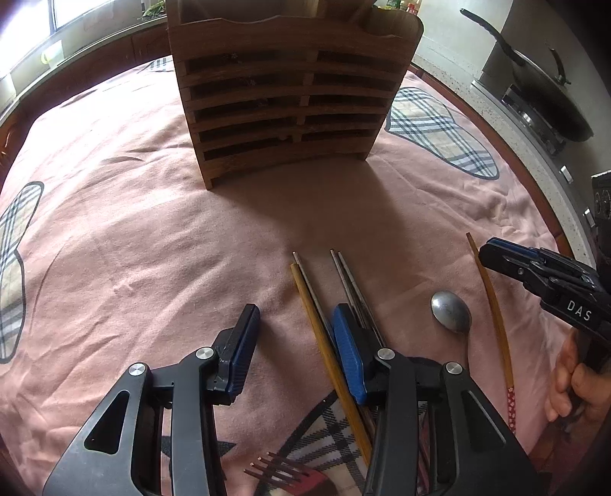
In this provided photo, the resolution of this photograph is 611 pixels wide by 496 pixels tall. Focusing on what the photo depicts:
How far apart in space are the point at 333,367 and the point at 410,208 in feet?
0.441

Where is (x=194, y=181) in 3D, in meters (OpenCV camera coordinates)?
(-0.074, -0.051, 0.160)

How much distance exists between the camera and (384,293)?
0.136 meters

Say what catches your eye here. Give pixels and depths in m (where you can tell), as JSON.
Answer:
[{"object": "wok", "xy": [542, 87]}, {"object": "slatted wooden utensil holder", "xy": [290, 99], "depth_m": 0.119}, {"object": "wooden chopstick", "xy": [320, 336], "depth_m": 0.119}, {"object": "fork", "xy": [275, 469]}, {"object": "metal spoon", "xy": [450, 311], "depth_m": 0.129}]

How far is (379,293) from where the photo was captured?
5.37 inches

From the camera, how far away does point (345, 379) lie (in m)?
0.109

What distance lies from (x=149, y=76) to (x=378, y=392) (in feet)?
1.502

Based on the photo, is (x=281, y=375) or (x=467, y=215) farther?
(x=467, y=215)

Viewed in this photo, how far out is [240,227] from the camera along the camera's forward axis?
0.146m

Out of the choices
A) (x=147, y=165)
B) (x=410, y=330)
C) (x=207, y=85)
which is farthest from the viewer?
(x=147, y=165)

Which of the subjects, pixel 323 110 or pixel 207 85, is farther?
pixel 323 110

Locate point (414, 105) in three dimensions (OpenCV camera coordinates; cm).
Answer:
(17.8, -21.4, 26.6)

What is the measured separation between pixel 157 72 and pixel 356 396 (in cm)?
46.2

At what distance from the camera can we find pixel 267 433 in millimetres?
94

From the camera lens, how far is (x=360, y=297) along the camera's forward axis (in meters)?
0.133

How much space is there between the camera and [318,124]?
0.143 meters

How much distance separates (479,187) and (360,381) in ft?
0.852

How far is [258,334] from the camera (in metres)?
0.118
